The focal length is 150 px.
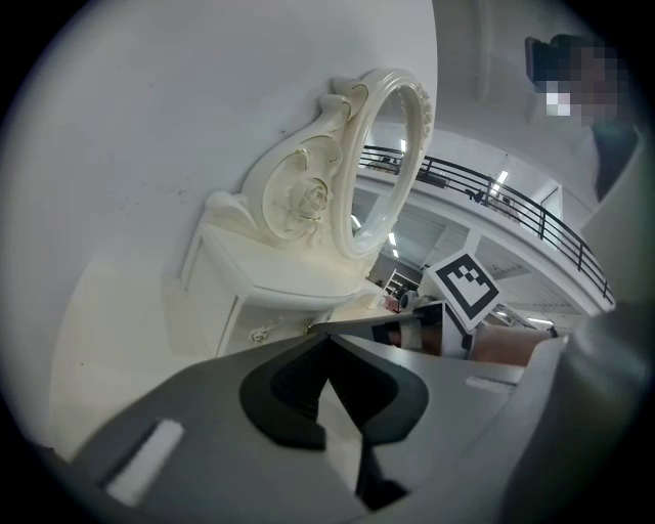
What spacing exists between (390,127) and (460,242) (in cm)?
322.1

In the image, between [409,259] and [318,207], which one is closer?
[318,207]

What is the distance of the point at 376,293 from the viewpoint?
554mm

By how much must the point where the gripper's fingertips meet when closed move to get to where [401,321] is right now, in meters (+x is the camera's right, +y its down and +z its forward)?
(0.059, 0.001, 0.014)

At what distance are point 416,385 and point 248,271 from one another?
0.107 metres

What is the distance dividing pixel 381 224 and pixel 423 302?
55.1cm

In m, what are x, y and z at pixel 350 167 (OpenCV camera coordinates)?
(0.045, -0.174, 0.258)

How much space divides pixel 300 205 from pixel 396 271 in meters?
5.965

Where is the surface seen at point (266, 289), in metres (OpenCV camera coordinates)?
(-0.035, 0.017, 0.088)

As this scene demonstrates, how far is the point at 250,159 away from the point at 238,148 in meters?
0.021

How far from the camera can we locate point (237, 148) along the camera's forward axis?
0.502 ft

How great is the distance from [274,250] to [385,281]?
6.140 meters

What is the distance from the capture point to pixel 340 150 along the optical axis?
0.741ft

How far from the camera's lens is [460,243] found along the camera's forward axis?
265.9 centimetres

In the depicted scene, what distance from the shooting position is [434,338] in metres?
0.106

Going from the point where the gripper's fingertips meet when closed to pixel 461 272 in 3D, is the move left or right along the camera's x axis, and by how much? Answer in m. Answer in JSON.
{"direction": "right", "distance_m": 0.114}

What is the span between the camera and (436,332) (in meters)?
0.105

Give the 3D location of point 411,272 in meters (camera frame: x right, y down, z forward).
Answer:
(3.102, 0.419, 5.167)

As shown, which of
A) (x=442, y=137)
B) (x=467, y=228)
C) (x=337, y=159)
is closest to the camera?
(x=337, y=159)

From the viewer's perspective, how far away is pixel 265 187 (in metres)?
0.169

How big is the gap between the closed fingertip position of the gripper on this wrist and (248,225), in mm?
161

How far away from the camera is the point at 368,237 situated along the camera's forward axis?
576 mm

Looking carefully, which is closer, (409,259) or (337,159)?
(337,159)

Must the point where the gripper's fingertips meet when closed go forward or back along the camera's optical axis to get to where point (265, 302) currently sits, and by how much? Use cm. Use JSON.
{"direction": "back", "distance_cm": 2.4}

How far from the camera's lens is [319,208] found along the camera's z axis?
9.26 inches

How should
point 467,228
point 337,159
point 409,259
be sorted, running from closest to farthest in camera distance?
point 337,159 < point 467,228 < point 409,259

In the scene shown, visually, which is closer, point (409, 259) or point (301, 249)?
point (301, 249)
